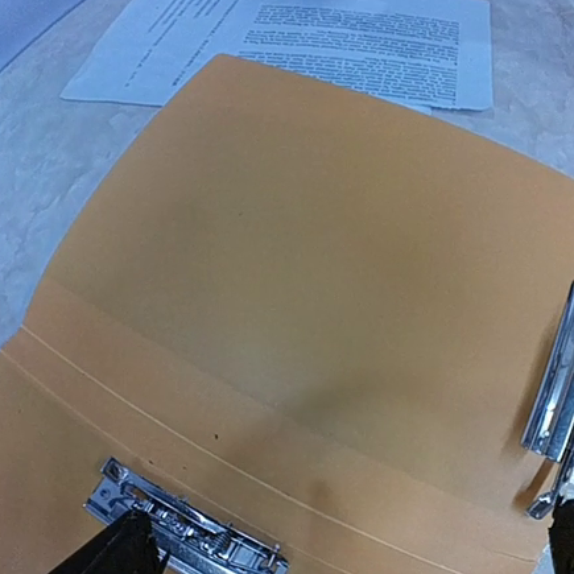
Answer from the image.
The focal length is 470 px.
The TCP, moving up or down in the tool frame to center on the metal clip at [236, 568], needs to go 4 inches down.
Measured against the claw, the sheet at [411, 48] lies right.
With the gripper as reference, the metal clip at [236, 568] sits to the left.
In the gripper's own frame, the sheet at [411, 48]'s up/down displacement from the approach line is 5 inches up.
